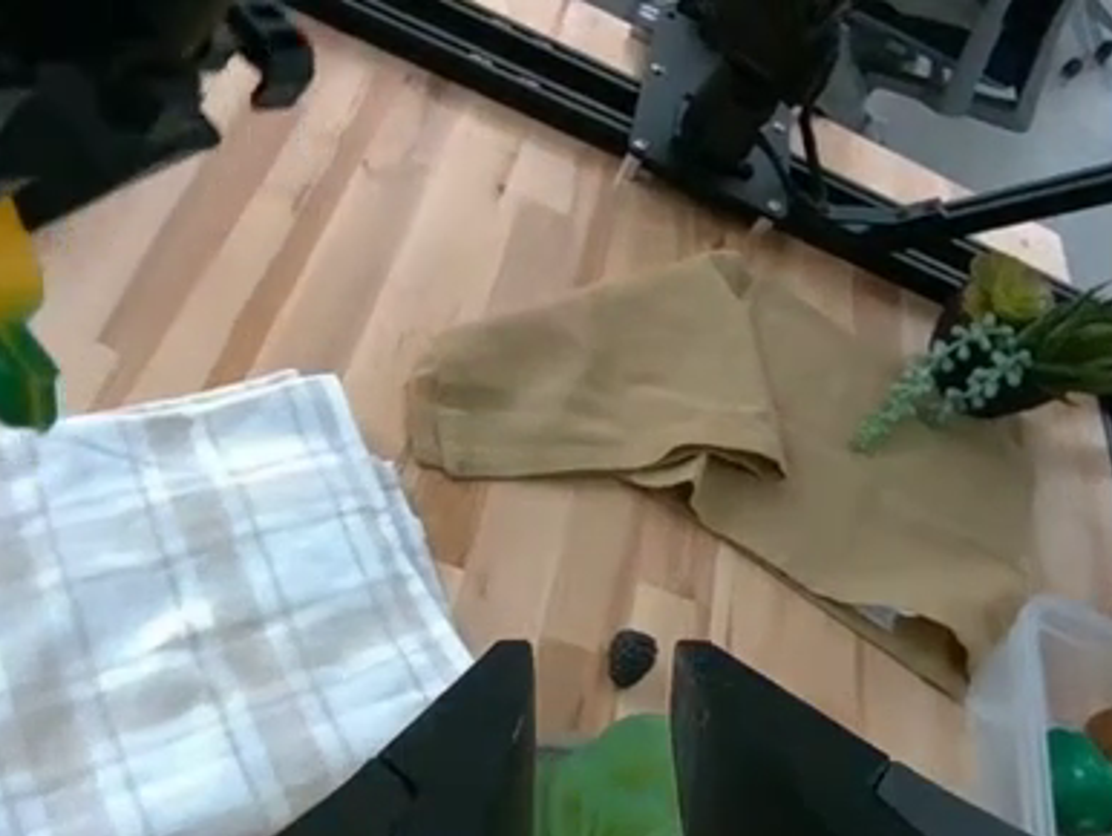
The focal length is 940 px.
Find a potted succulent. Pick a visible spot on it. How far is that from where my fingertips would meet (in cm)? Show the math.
Where the fingertips would meet: pixel (619, 691), depth ≈ 11.0 cm
Potted succulent: pixel (1029, 347), depth ≈ 60.8 cm
Ahead = object depth - fingertip depth = 60.8 - 11.0 = 49.8 cm
Right of the fingertips ≈ 31.5 cm
Down from the fingertips ≈ -13.7 cm
Distance = √(ahead² + right² + down²) = √(49.8² + 31.5² + (-13.7)²) = 60.5 cm
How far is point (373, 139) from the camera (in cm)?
60.1
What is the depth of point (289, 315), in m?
0.501
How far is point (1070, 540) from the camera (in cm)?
63.6
